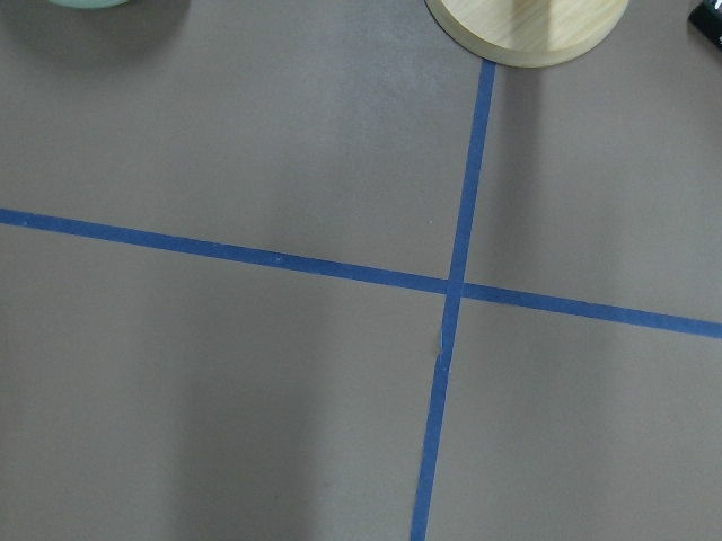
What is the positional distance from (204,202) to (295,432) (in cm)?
16.3

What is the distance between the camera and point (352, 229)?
0.348 metres

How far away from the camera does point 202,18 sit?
1.172 feet

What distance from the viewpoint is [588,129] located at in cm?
35.6

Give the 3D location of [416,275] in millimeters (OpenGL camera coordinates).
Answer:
(36, -4, -346)

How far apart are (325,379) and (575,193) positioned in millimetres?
209

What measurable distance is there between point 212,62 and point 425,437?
0.948 ft

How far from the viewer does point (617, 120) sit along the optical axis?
0.357 metres

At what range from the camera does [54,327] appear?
13.41 inches

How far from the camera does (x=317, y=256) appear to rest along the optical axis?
34.6cm

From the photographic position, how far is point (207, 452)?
0.337m

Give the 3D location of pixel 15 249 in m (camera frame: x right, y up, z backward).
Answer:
(-0.229, 0.013, -0.344)

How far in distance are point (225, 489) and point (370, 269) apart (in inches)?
6.70

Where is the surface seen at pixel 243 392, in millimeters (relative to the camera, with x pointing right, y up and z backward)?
(-78, -81, -340)

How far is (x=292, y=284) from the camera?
345mm

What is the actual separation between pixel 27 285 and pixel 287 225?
6.87 inches

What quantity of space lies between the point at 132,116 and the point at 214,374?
182 millimetres

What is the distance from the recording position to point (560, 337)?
345 mm
